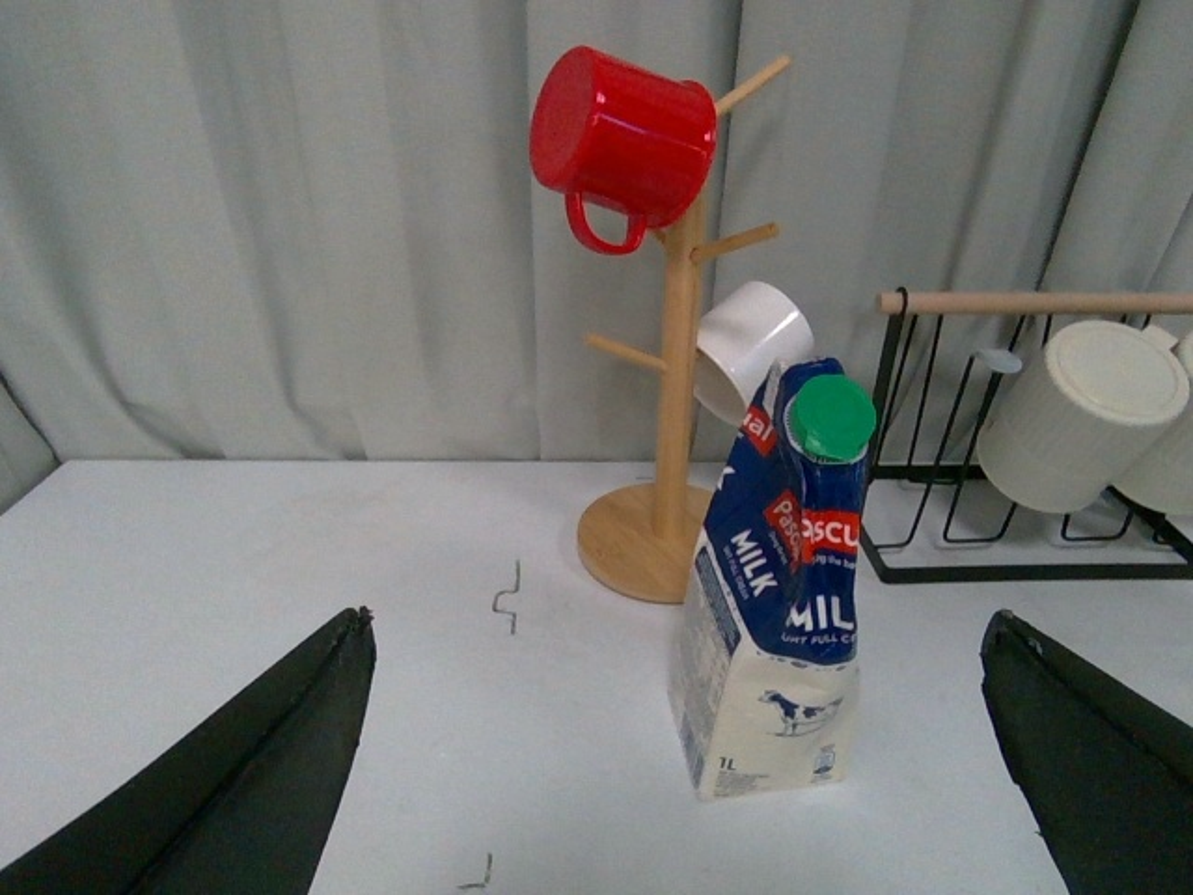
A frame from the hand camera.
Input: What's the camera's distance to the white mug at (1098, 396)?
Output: around 396 mm
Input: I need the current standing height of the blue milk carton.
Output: around 206 mm
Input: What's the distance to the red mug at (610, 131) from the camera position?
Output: around 326 mm
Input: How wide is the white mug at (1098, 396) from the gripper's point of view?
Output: around 77 mm
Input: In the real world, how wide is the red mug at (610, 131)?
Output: around 89 mm
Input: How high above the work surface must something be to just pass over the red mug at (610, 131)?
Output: around 302 mm
